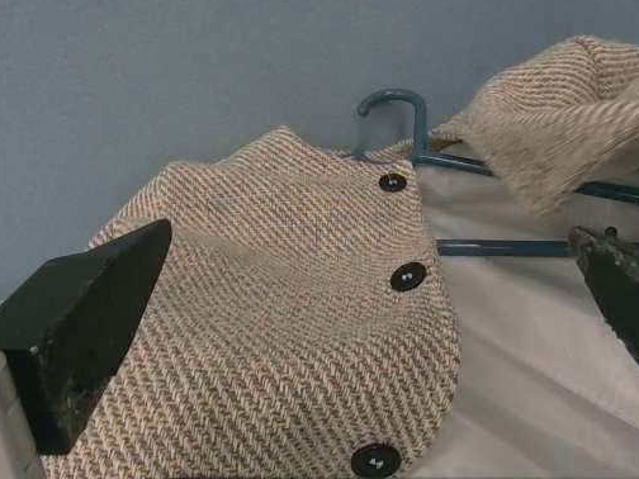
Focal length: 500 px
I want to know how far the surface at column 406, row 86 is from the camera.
14.8 inches, roughly.
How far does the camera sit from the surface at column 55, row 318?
Around 3.2 inches.
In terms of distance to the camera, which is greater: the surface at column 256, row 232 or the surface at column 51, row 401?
Looks like the surface at column 256, row 232.
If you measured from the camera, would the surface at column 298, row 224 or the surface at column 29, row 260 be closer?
Pretty sure it's the surface at column 298, row 224.
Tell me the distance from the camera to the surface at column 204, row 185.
That's 12.0 inches.
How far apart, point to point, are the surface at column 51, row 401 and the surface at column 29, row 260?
About 12.4 inches.
